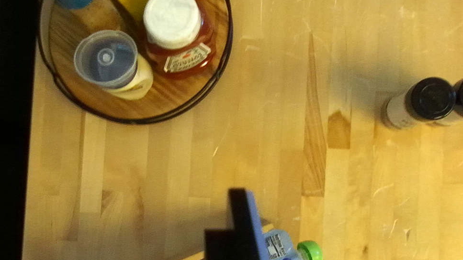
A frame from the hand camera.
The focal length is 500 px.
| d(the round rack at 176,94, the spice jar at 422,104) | 27.8 centimeters |
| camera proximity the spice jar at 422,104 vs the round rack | the spice jar |
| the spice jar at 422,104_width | 3.9 centimeters |
